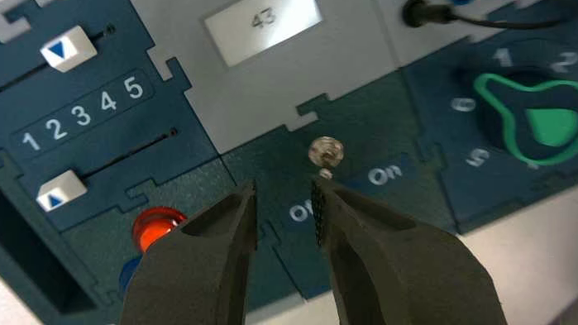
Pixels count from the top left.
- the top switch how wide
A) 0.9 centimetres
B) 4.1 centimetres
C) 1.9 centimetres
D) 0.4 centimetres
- C) 1.9 centimetres
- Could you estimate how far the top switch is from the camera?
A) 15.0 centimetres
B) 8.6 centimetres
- A) 15.0 centimetres
